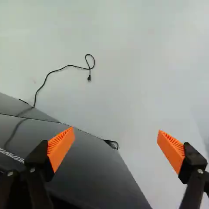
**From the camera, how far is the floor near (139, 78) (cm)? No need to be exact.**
102 cm.

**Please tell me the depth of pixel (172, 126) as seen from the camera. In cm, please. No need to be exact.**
90 cm.

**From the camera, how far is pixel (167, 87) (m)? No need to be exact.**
0.99 m.

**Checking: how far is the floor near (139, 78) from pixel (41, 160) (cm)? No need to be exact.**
104 cm.

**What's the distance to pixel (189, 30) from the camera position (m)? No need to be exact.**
1.16 m.

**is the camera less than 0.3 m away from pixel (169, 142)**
Yes.

